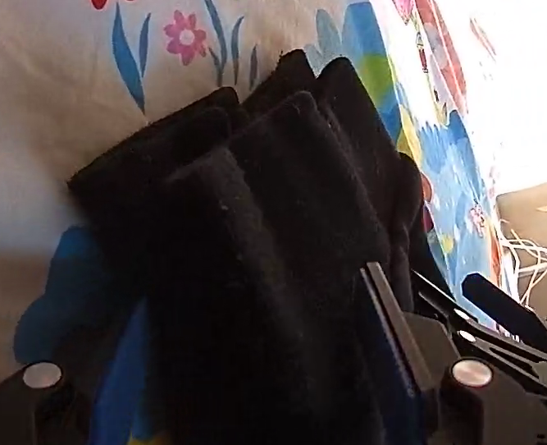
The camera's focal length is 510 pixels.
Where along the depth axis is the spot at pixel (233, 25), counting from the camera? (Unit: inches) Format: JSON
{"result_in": 7}
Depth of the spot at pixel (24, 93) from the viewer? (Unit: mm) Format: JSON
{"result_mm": 103}
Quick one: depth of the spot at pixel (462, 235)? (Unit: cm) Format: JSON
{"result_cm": 48}
